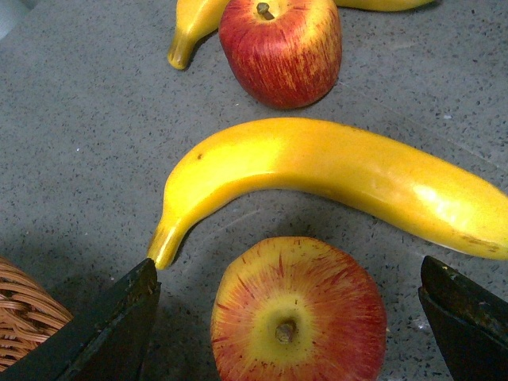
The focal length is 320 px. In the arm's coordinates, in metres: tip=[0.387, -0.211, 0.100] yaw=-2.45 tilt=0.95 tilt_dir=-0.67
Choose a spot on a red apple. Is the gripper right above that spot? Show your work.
Red apple: pixel (297, 317)
Spot straight below the gripper: (286, 267)
Error right in the image ≈ 0.003 m
Error up in the image ≈ -0.017 m
Image right, in the arm's axes = (cos(yaw), sin(yaw)) = (cos(-2.45), sin(-2.45)) = (-0.770, -0.638)
Image up, in the arm's axes = (-sin(yaw), cos(yaw)) = (0.638, -0.770)
Move = error right * image right + error up * image up = 0.003 * (-0.770, -0.638) + (-0.017) * (0.638, -0.770) = (-0.013, 0.011) m
Target = tip + move = (0.387, -0.211) + (-0.013, 0.011) = (0.374, -0.200) m
Distance to move = sqrt((-0.013)^2 + 0.011^2) = 0.017 m
Lined up (within 0.02 m)? 0.017 < 0.02, so yes
